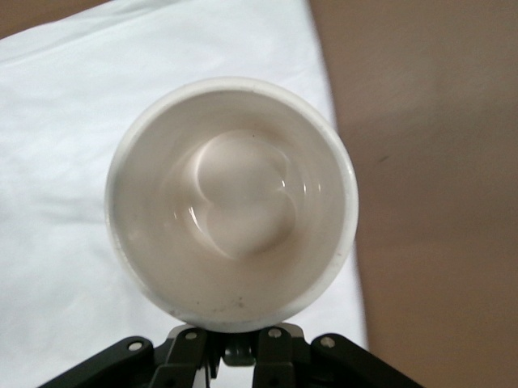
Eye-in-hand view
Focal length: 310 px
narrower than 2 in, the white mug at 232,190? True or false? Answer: false
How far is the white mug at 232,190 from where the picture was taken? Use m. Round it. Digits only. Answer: 0.18
